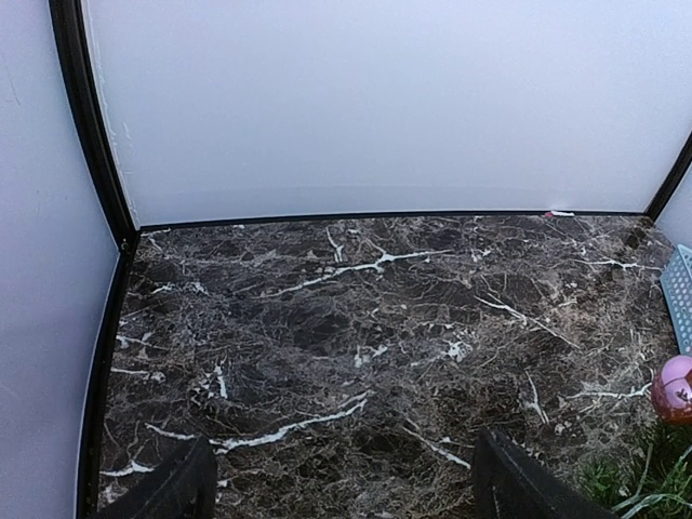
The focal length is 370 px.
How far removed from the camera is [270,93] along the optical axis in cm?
43.3

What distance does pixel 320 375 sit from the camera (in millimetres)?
378

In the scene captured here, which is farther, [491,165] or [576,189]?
[576,189]

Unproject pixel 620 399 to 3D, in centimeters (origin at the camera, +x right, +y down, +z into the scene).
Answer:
(37.2, 18.1, 36.5)

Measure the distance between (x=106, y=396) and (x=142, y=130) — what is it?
0.34 m

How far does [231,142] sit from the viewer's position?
1.549 ft

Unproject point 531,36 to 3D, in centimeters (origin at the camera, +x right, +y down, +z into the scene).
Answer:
(27.8, -32.2, 41.2)

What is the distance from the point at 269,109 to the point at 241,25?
0.12 meters

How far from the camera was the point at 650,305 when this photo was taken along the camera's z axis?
0.49 meters

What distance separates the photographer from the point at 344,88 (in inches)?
17.51

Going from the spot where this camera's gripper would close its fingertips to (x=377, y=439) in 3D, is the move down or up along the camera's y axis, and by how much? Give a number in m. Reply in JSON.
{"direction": "down", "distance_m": 0.119}

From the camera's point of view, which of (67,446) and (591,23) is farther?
(591,23)

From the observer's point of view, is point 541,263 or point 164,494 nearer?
point 164,494

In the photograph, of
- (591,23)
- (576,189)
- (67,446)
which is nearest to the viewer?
(67,446)

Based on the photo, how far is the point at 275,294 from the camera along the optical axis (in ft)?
1.47

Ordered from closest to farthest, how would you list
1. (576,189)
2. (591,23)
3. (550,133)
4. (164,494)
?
(164,494) < (591,23) < (550,133) < (576,189)

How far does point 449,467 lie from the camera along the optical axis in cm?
31.4

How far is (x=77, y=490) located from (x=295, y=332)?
0.31 metres

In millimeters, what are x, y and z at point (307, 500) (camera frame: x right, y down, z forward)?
(-26, 213, 285)

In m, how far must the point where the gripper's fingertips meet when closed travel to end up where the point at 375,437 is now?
0.27

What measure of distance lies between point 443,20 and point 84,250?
550 millimetres

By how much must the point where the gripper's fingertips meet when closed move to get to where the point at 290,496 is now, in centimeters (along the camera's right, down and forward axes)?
(-4.4, 15.7, 19.3)

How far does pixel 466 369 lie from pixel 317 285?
20.7 cm

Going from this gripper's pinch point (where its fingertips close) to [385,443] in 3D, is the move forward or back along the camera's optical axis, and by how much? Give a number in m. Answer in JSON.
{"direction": "forward", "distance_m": 0.237}

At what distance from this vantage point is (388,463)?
316 mm

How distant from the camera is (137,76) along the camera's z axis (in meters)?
0.38

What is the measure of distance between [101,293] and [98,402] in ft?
0.55
